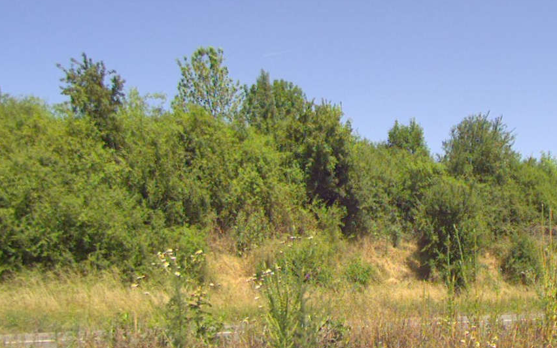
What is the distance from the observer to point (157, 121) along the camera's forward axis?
2934 cm

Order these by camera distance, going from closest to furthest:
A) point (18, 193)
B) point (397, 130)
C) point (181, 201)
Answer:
point (18, 193) → point (181, 201) → point (397, 130)

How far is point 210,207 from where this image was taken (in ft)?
93.0

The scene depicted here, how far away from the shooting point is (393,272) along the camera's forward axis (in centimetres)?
2964

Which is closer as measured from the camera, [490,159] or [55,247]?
[55,247]

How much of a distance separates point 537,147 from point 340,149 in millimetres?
20560

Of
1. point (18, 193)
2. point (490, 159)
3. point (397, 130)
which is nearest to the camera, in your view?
point (18, 193)

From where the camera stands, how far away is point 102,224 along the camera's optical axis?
77.6ft

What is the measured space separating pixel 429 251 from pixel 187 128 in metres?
12.4

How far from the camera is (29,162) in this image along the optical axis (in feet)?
76.5

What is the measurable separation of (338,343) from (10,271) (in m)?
19.8

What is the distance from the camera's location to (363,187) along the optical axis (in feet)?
102

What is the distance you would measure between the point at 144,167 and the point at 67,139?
300 centimetres

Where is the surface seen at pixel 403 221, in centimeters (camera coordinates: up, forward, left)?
(-241, 3350, -659)

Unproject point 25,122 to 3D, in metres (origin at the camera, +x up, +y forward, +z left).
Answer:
(1.88, 26.78, 9.89)

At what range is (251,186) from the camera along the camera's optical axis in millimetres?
29403

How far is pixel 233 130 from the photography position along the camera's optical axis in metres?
32.0

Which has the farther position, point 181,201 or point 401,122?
point 401,122

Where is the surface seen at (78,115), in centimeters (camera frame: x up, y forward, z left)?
(208, 2602, 765)

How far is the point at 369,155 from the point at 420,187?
3252mm

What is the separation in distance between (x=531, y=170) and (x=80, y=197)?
2686 cm

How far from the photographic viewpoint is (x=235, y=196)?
29253 millimetres

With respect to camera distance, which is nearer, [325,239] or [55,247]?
[55,247]
